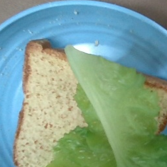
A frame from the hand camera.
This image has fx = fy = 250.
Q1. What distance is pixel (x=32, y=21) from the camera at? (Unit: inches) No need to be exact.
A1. approx. 7 in

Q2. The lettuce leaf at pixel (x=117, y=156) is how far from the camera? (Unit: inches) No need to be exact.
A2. approx. 6 in

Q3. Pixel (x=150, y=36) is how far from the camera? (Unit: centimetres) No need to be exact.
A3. approx. 17 cm

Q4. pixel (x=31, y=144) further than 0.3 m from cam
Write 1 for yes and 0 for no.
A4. 0

